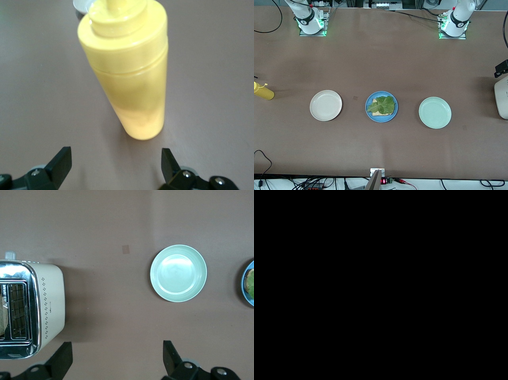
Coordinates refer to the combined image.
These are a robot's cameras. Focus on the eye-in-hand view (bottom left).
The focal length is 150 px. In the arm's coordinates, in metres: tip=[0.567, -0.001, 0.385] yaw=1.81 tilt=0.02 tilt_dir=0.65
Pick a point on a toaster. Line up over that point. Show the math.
Toaster: at (47, 305)
Going straight down, the gripper lands at: (124, 292)
Offset right in the image ≈ -0.204 m
Offset up in the image ≈ -0.011 m
Image right, in the arm's axes = (cos(yaw), sin(yaw)) = (cos(1.81), sin(1.81)) = (-0.237, 0.972)
Image up, in the arm's axes = (-sin(yaw), cos(yaw)) = (-0.972, -0.237)
Move = offset right * image right + offset up * image up = -0.204 * (-0.237, 0.972) + (-0.011) * (-0.972, -0.237) = (0.059, -0.196) m
Target = tip + move = (0.567, -0.001) + (0.059, -0.196) = (0.626, -0.197) m
Distance to move = sqrt(0.059^2 + (-0.196)^2) = 0.205 m
Lined up to begin with (within 0.02 m)? 0.205 >= 0.02, so no
